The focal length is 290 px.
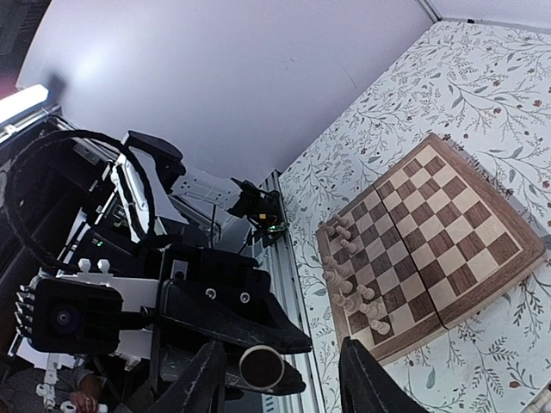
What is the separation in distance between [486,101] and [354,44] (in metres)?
0.475

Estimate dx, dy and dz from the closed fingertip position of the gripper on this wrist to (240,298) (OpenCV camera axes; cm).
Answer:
(-2.2, 0.1, 6.8)

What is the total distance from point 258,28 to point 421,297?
2.439 ft

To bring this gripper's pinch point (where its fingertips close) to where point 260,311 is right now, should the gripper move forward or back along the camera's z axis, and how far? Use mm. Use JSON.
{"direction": "forward", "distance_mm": 67}

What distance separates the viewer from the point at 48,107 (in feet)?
2.228

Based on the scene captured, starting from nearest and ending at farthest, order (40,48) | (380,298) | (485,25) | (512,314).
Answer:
(512,314), (380,298), (485,25), (40,48)

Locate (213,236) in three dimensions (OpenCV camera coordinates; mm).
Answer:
(-228, 112, 1035)

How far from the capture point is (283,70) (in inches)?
30.66

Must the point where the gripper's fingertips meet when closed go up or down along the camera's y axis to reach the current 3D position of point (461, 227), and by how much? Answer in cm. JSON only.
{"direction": "up", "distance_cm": 2.4}

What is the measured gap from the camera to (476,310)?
0.258 metres

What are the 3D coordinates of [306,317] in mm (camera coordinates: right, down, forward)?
(51, 195, 480)

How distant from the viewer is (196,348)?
0.424ft

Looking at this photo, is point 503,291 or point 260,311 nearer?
point 260,311

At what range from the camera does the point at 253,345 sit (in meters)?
0.108

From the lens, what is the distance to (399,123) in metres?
0.570

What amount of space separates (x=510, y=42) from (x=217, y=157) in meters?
0.851

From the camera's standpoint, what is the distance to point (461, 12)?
1.830 ft

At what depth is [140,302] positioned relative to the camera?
5.80 inches

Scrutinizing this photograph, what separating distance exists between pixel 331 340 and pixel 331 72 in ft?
2.335

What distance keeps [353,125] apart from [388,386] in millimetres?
721

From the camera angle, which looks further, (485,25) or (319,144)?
(319,144)

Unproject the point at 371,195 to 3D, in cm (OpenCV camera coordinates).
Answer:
(16.2, -1.6, 48.5)

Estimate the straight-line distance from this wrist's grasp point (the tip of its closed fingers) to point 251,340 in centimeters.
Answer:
2.0

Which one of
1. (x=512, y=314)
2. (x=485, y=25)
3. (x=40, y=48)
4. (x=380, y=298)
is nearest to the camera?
(x=512, y=314)

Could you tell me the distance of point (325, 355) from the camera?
400mm

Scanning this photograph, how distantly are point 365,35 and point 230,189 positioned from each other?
0.594 metres

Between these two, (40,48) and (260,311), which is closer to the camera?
(260,311)
